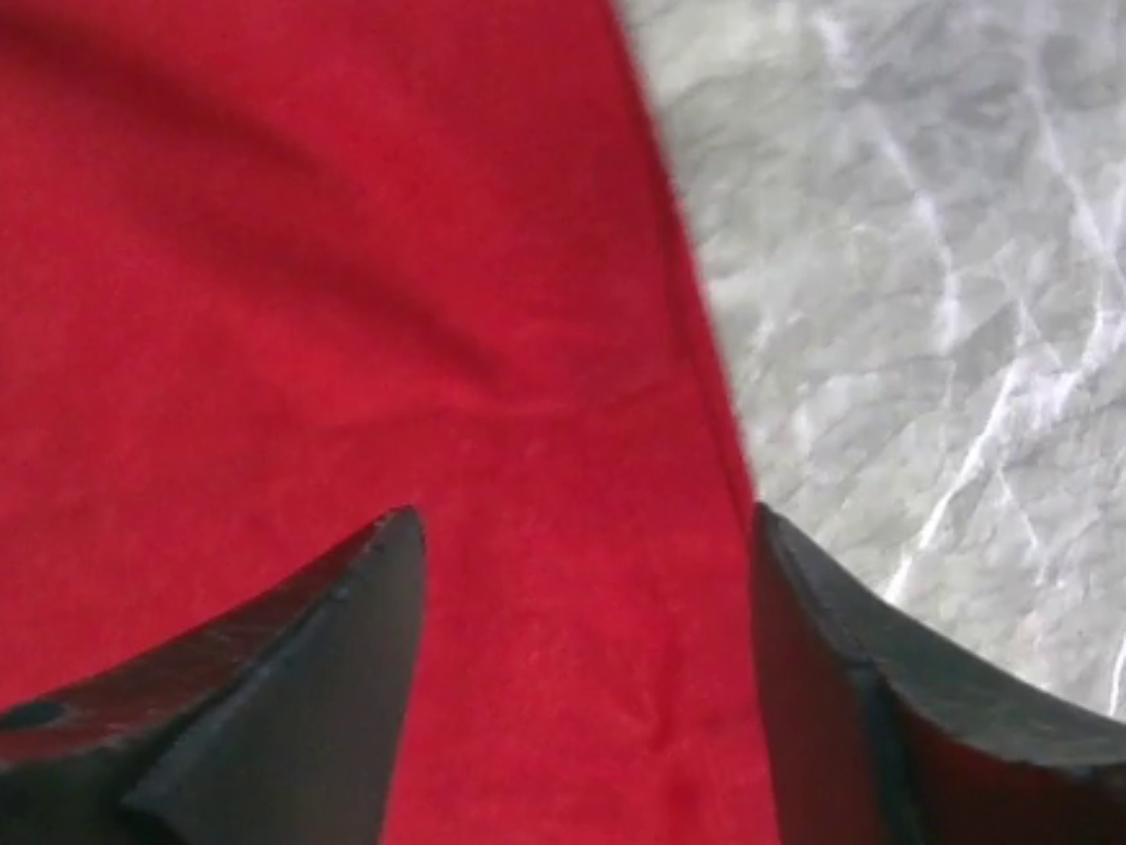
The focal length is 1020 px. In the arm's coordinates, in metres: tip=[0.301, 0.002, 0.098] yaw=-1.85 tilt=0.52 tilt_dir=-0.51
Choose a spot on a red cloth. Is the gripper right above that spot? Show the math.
Red cloth: pixel (238, 261)
Where the gripper would land: (549, 354)
Gap right in the picture: about -0.064 m
Gap up in the picture: about 0.024 m
Picture right, in the arm's axes = (cos(yaw), sin(yaw)) = (cos(-1.85), sin(-1.85)) = (-0.276, -0.961)
Picture up, in the arm's axes = (-sin(yaw), cos(yaw)) = (0.961, -0.276)
Move = gap right * picture right + gap up * picture up = -0.064 * (-0.276, -0.961) + 0.024 * (0.961, -0.276) = (0.041, 0.055) m
Goal = tip + move = (0.301, 0.002) + (0.041, 0.055) = (0.342, 0.057) m
Distance to move = sqrt(0.041^2 + 0.055^2) = 0.069 m
Lined up (within 0.02 m)? 0.069 >= 0.02, so no
